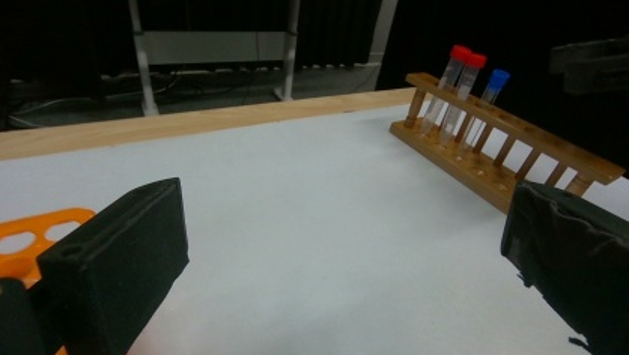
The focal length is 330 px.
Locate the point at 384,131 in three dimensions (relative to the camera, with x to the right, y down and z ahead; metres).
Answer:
(0.101, -0.066, 0.472)

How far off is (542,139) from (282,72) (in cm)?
218.4

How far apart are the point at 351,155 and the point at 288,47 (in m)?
1.535

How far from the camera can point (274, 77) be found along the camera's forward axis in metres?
2.246

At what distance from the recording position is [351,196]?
34.0 cm

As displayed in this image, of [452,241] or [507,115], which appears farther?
[507,115]

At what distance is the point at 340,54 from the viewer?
8.324 feet

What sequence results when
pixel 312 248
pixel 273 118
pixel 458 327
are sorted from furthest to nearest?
pixel 273 118 → pixel 312 248 → pixel 458 327

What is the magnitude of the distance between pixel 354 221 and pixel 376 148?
0.150 meters

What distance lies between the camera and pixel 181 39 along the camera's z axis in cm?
154.0

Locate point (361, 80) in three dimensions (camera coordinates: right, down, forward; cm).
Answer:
(35.5, -72.6, 244.9)

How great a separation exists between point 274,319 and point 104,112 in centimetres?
175.0

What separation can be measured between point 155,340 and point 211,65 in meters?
2.142

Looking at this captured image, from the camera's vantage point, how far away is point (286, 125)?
1.453 feet

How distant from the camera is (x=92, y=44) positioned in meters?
1.313

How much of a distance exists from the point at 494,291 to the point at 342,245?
130 millimetres

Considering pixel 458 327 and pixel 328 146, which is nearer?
pixel 458 327

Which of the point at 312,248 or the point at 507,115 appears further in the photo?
the point at 507,115

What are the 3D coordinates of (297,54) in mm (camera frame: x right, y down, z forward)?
(-123, -876, 2337)

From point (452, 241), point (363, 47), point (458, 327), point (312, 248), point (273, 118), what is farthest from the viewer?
point (363, 47)

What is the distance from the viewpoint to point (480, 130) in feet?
1.697

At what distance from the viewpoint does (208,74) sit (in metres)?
2.119

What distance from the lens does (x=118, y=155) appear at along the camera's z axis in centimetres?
33.8
